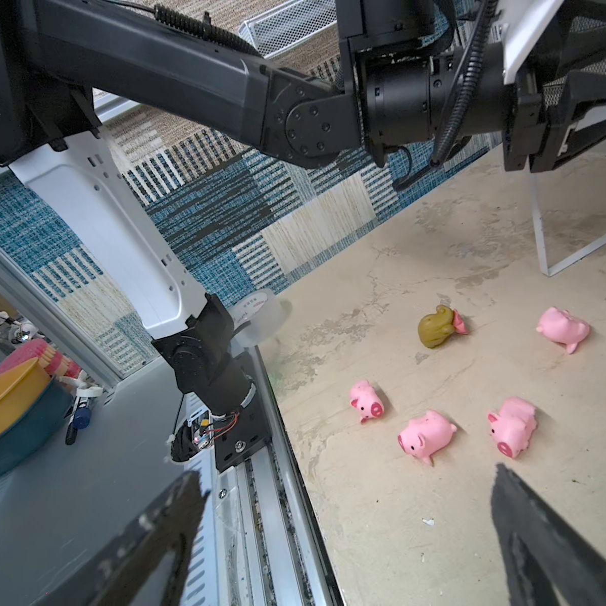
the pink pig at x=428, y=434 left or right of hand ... Right
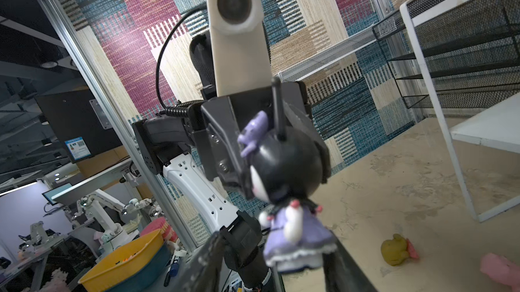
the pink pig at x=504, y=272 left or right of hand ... Right
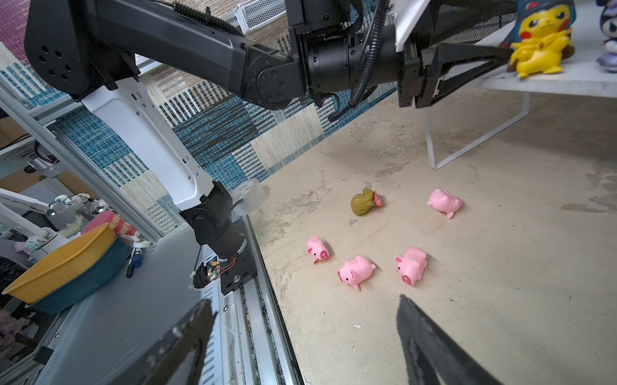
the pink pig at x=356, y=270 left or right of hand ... Right
